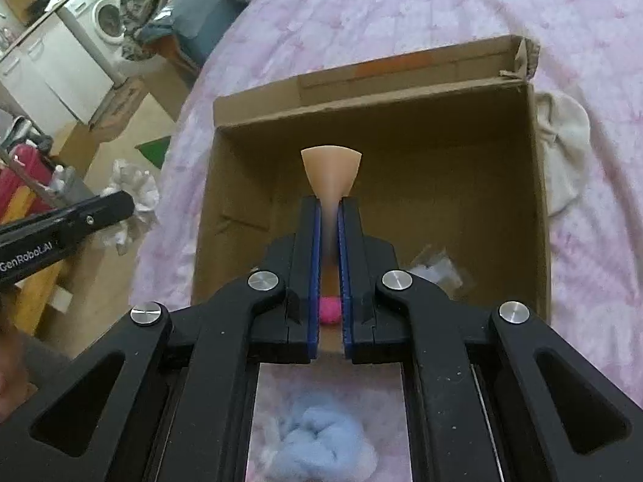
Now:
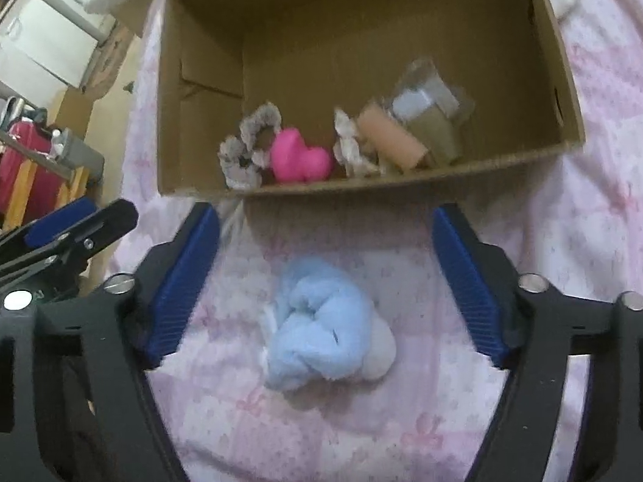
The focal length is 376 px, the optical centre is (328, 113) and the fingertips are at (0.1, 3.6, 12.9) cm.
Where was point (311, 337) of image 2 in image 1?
[314, 452]
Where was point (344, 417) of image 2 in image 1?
out of view
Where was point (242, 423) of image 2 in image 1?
out of view
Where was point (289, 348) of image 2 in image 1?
[294, 457]
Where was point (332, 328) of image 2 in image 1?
[332, 448]
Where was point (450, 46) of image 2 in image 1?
[462, 229]
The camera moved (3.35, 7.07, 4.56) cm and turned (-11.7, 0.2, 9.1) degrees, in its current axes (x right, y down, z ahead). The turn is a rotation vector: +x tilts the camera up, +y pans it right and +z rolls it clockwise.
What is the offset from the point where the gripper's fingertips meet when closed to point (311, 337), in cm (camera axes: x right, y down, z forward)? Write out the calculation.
In image 1: (314, 452)
Lens distortion: too large to triangulate
Depth ≈ 18.1 cm
Right of the camera ≈ -1.0 cm
Down from the camera ≈ 12.4 cm
From the fingertips = (right, down, depth) - fingertips = (-1.0, 12.4, 18.1) - (0.1, 3.6, 12.9) = (-1.1, 8.8, 5.2) cm
If I closed now, would that point be between the fingertips? no
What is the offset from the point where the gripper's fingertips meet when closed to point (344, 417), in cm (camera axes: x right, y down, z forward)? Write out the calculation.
In image 1: out of view, so can't triangulate
Depth ≈ 17.5 cm
Right of the camera ≈ 1.0 cm
Down from the camera ≈ 18.8 cm
From the fingertips = (right, down, depth) - fingertips = (1.0, 18.8, 17.5) - (0.1, 3.6, 12.9) = (0.9, 15.2, 4.6) cm
If I closed now, would that point be between the fingertips? no
